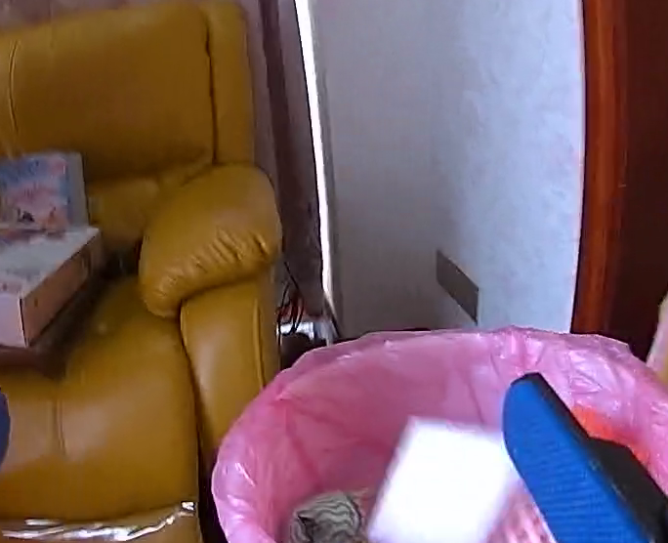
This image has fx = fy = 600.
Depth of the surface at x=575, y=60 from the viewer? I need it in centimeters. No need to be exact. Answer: roughly 72 centimeters
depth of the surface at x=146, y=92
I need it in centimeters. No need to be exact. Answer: roughly 127 centimeters
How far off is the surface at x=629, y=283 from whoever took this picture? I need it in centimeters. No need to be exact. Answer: roughly 76 centimeters
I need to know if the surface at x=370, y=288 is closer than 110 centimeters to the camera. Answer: no
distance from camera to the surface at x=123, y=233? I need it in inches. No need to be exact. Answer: roughly 48 inches
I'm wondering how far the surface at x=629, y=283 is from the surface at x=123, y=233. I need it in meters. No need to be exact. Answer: roughly 0.98 meters
